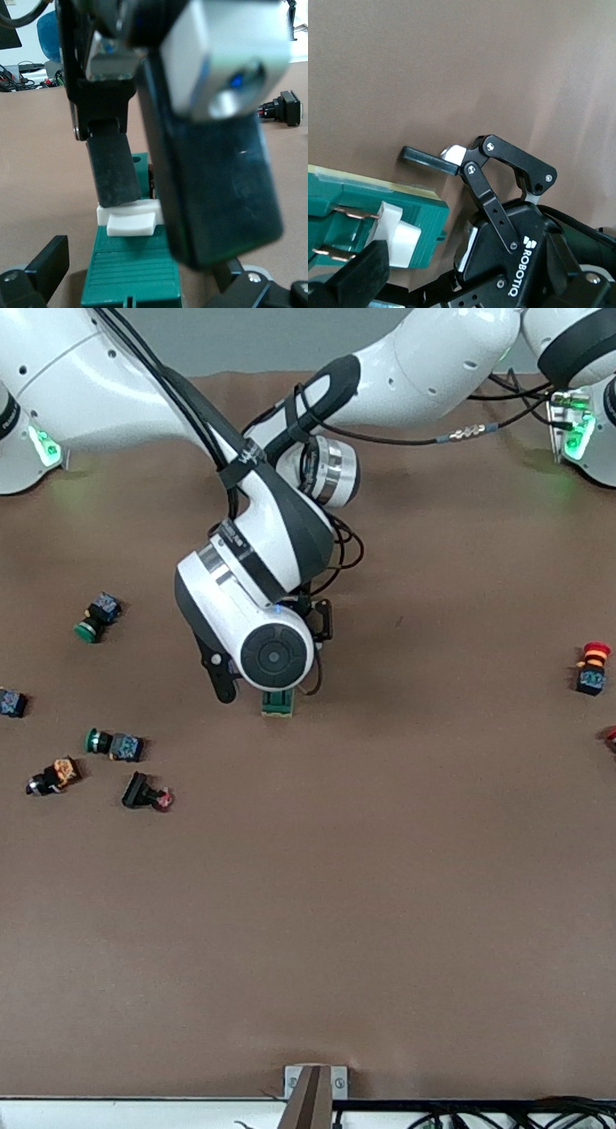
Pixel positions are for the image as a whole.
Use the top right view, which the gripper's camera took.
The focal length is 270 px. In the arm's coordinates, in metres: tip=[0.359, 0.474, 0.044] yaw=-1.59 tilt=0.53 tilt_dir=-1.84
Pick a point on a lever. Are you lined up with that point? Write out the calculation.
Lever: at (397, 238)
Going straight down, the gripper lands at: (467, 238)
Error right in the picture: about -0.038 m
Error up in the picture: about 0.007 m
Picture right, in the arm's axes = (cos(yaw), sin(yaw)) = (cos(-1.59), sin(-1.59)) = (-0.019, -1.000)
Picture up, in the arm's axes = (-sin(yaw), cos(yaw)) = (1.000, -0.019)
Move = error right * picture right + error up * picture up = -0.038 * (-0.019, -1.000) + 0.007 * (1.000, -0.019) = (0.008, 0.038) m
Target = tip + move = (0.359, 0.474) + (0.008, 0.038) = (0.367, 0.512) m
Length of the move = sqrt(0.008^2 + 0.038^2) = 0.039 m
Lined up (within 0.02 m)? 0.039 >= 0.02, so no
